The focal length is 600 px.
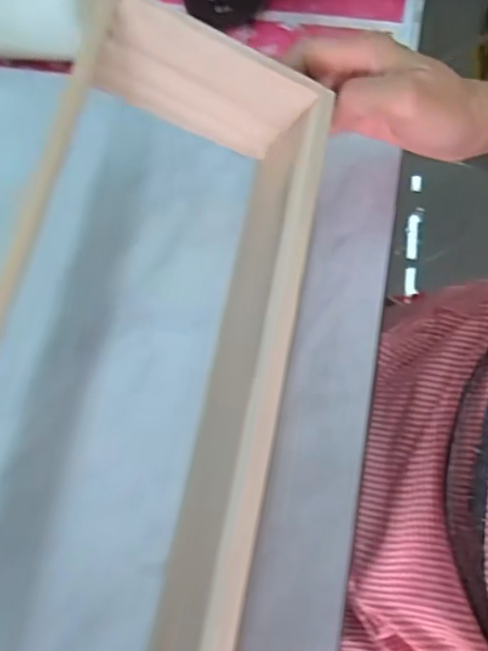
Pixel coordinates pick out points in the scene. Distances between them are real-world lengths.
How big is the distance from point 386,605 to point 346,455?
0.366 ft

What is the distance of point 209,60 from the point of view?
32.1cm

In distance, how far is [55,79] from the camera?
1.606 feet

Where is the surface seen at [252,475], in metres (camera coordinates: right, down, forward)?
(0.009, 0.089, 0.376)

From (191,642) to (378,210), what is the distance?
278mm

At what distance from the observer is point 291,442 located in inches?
15.06

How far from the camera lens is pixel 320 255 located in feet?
1.32

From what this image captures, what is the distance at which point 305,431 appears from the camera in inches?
15.08

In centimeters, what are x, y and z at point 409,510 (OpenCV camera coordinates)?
(11.3, 12.3, 39.8)

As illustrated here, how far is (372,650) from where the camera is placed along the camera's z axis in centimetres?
43.2

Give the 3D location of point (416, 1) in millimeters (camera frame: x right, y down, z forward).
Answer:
(141, -265, 458)

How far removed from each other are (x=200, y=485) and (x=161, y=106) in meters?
0.23

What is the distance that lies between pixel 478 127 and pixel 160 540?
0.31 m

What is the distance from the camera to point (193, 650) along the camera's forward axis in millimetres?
317

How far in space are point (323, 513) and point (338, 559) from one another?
0.03m

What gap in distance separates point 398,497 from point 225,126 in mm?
269

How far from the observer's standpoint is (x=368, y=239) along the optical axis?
15.91 inches

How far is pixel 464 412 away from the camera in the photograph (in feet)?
1.21
